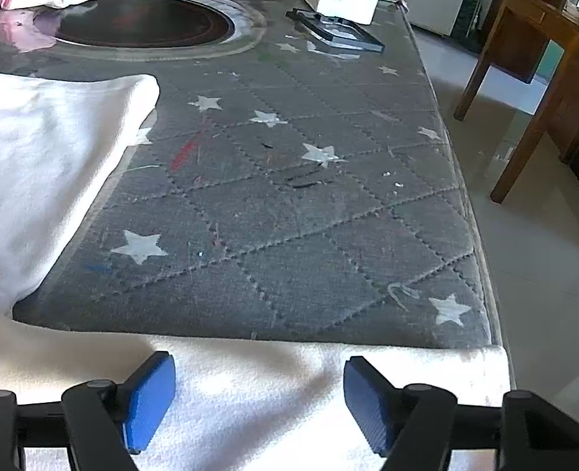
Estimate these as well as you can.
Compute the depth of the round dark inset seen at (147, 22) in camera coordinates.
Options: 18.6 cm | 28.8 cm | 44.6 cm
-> 44.6 cm
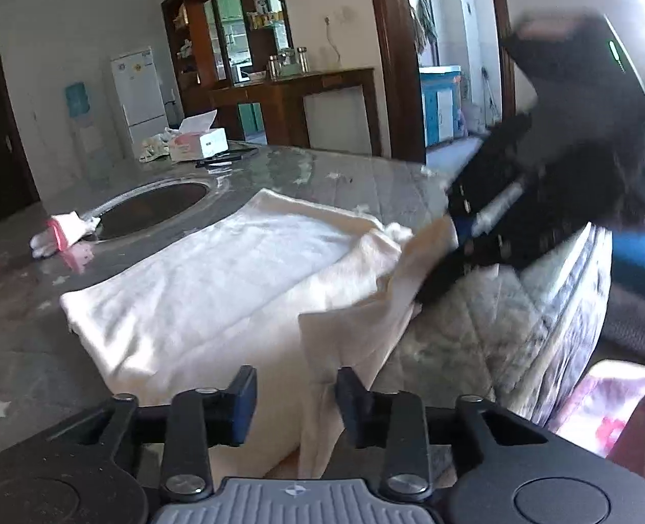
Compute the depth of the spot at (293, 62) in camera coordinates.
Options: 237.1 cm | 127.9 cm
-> 237.1 cm
